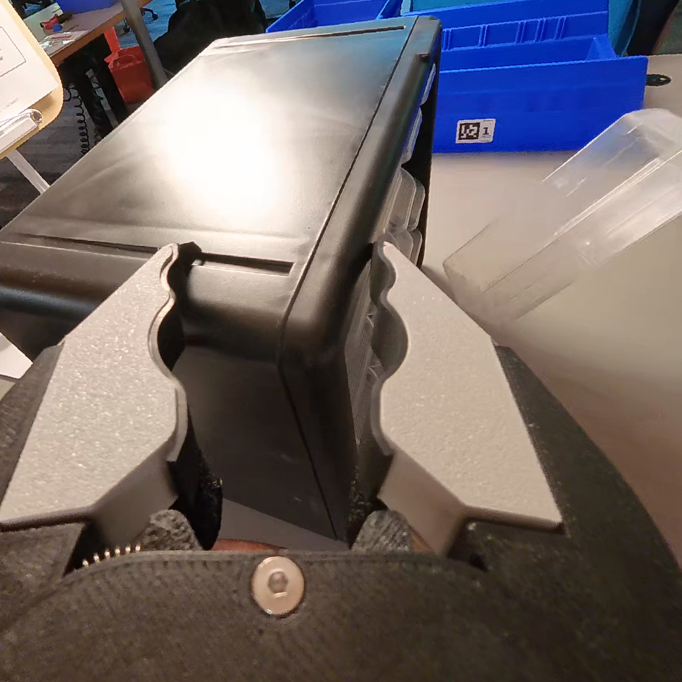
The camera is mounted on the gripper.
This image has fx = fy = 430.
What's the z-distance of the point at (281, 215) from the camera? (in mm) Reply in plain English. The point at (281, 215) sits about 151 millimeters away.
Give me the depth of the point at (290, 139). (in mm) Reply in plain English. 182 millimeters from the camera.
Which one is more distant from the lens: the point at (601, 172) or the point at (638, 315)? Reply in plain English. The point at (638, 315) is further.
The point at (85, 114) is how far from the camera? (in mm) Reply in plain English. 2275 millimeters.
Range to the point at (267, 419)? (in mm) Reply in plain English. Close to 158 millimeters.
